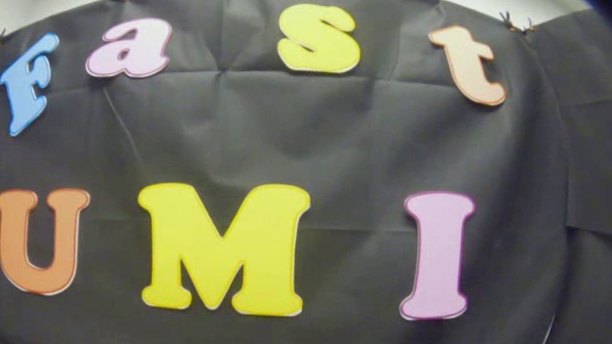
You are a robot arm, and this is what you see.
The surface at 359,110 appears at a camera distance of 684 millimeters.
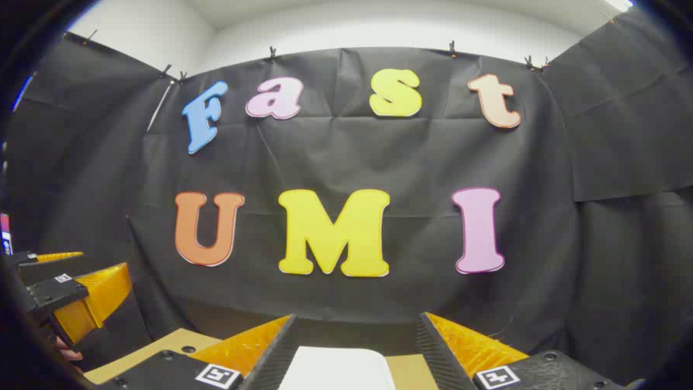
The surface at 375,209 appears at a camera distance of 757 millimeters.
